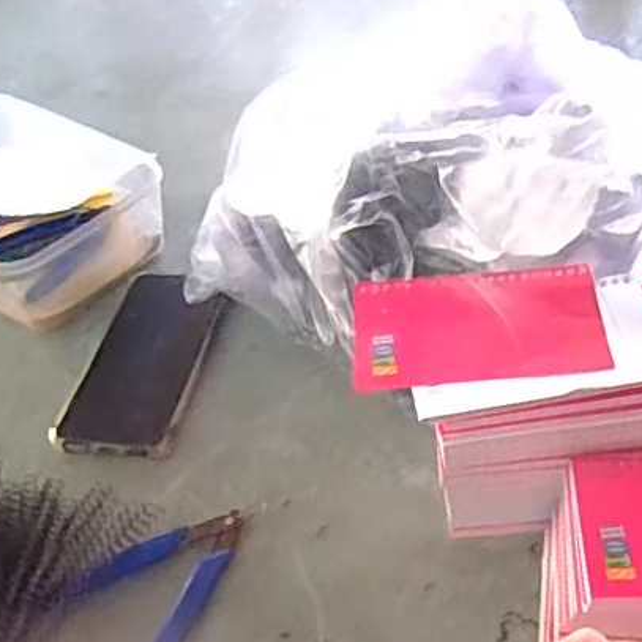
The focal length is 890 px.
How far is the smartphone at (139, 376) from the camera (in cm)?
61.7
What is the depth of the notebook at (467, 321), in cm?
47.0
